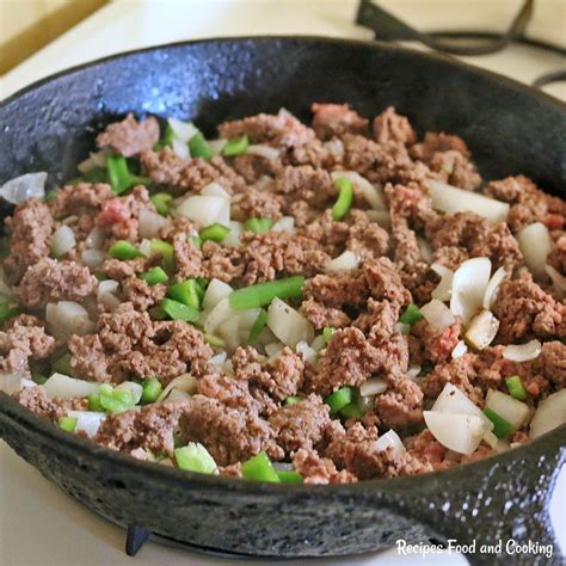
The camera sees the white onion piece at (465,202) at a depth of 63.4 cm.
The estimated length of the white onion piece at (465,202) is 4.0 cm.
